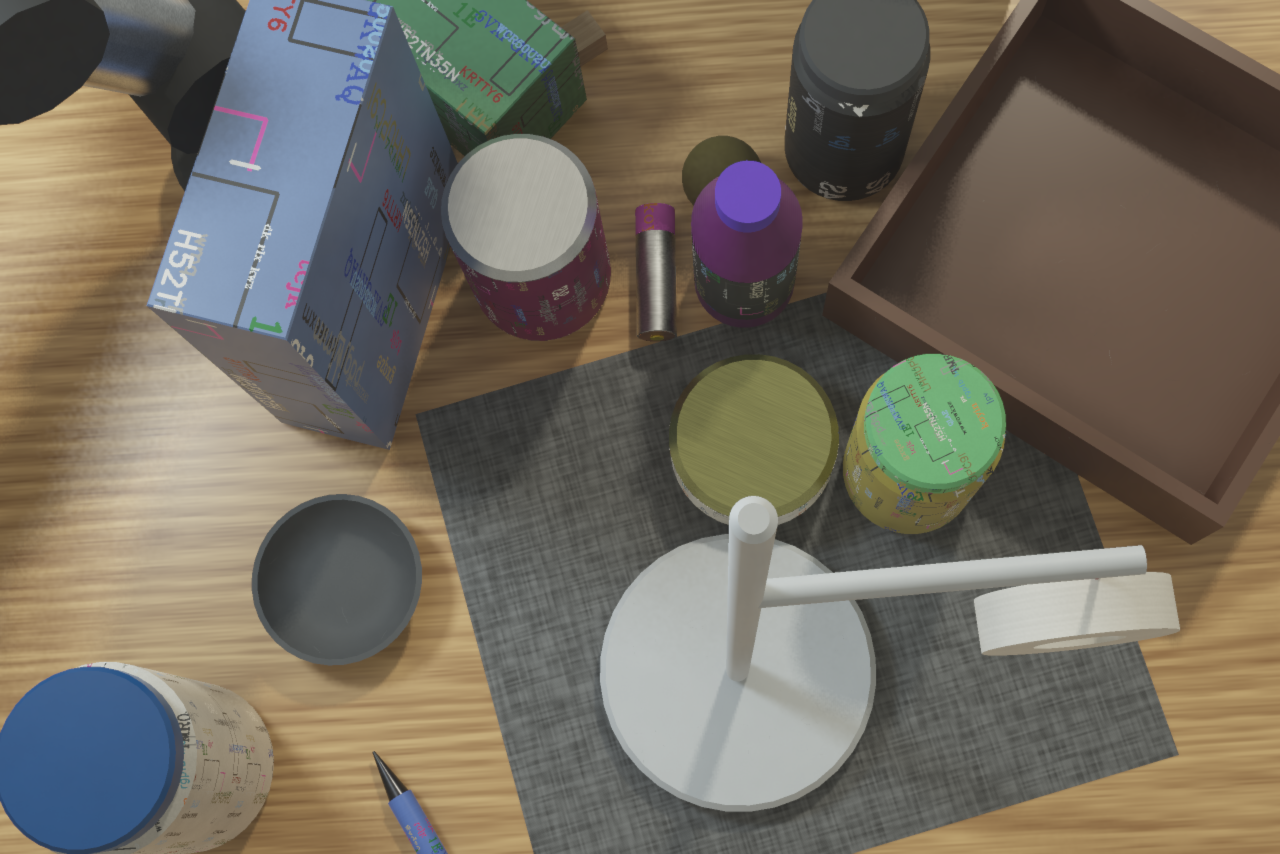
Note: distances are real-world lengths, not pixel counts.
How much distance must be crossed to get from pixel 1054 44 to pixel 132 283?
51.5 cm

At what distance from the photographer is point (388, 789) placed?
822mm

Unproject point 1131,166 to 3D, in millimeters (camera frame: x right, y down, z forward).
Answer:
(261, -138, 882)

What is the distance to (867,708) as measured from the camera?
81.6 centimetres

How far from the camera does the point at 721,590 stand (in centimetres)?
83.2

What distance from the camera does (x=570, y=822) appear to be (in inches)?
32.45

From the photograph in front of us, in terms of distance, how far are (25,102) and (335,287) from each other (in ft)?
0.47

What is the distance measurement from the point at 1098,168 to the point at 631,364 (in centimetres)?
26.9

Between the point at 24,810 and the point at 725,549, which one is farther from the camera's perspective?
the point at 725,549

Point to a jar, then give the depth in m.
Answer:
(923, 443), 0.739 m

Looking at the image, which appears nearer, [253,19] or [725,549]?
[253,19]

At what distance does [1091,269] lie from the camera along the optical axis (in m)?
0.87

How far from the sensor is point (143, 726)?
2.279 ft

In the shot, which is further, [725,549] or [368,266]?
[725,549]

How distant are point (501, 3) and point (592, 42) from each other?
7.2 cm

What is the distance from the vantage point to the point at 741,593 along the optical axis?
1.586ft

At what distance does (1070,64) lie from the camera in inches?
35.31

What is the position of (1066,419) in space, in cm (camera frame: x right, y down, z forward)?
(20.5, -0.4, 80.0)

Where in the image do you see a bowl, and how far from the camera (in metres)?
(336, 579), 0.853 metres
